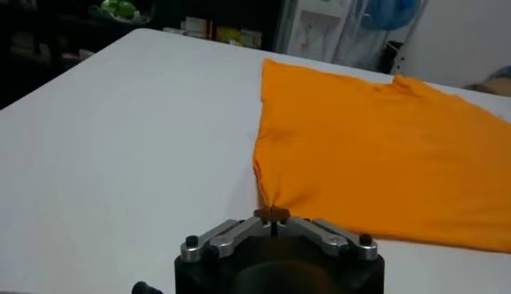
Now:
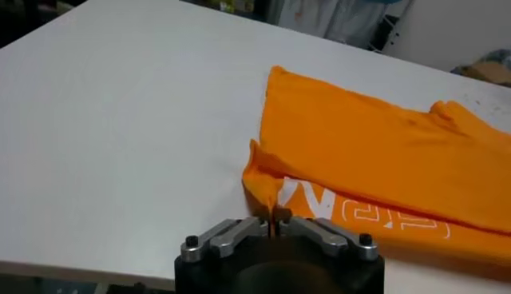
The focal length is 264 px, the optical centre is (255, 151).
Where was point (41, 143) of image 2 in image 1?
[73, 174]
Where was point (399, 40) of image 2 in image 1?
[405, 63]
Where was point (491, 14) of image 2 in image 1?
[494, 34]
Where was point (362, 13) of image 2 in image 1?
[365, 40]
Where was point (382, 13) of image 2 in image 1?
[385, 40]
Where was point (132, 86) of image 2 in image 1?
[156, 117]
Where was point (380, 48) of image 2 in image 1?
[387, 72]
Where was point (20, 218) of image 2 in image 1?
[54, 250]
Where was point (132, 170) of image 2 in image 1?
[162, 198]
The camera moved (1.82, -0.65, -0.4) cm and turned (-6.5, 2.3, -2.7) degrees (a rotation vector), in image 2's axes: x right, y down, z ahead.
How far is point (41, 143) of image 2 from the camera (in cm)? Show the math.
Match in image 1: (73, 174)
Lens distortion: small
With the camera's turn undone = (73, 174) rotated by (6.5, -2.3, 2.7) degrees = (57, 135)
Parallax in x = 57 - 41 = 16 px
Pixels from centre = 57 - 255 = -198 px
Depth = (focal length × move right - pixels from centre × move ahead) / parallax = (264 × 1.82 - (-198) × (-0.4)) / 16 = (480.48 - 79.2) / 16 = 401.28 / 16 = 25.1 cm
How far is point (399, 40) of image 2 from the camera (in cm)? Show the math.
Match in image 1: (405, 63)
Lens distortion: small
With the camera's turn undone = (405, 63) rotated by (6.5, -2.3, 2.7) degrees = (402, 38)
Parallax in x = 402 - 399 = 3 px, too small to triangulate
Depth by eye ≈ 193.5 cm
